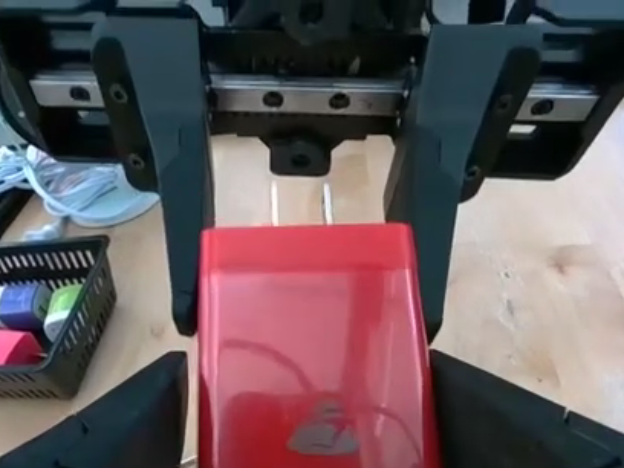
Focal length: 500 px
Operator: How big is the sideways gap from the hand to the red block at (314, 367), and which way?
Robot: 2 millimeters right
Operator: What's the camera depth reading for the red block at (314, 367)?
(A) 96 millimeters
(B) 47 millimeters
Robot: A
